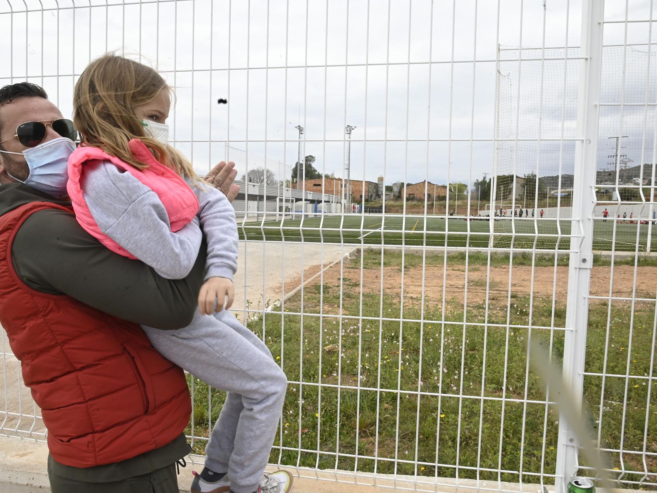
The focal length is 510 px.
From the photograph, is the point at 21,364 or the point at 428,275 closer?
the point at 21,364

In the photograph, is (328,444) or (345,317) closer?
(345,317)

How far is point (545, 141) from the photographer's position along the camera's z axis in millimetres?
2231

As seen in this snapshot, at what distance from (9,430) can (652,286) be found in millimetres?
10667

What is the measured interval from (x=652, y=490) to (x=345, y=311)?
16.5 ft

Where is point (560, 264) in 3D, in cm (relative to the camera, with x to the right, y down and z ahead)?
(166, 13, 368)

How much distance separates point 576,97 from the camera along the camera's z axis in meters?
2.20

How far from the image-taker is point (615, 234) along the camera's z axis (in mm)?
2149

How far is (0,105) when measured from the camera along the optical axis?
1.56 metres

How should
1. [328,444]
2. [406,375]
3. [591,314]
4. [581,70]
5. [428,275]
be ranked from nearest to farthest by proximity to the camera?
[581,70], [328,444], [406,375], [591,314], [428,275]

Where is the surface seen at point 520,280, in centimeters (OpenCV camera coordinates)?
(382, 67, 1023)

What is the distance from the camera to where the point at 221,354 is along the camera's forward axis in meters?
1.62

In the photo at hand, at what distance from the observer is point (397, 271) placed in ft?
34.2

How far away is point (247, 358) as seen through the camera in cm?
168

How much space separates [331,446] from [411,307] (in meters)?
4.40

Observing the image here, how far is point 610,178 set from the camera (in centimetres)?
224

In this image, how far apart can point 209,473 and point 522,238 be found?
5.63 ft

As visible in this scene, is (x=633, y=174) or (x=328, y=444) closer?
(x=633, y=174)

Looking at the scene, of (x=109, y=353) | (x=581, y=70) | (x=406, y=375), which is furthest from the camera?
(x=406, y=375)

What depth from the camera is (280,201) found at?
247cm

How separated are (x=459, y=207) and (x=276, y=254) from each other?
178 inches

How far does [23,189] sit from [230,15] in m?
1.41

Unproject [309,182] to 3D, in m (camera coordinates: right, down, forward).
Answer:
(-0.10, -0.32, 2.54)
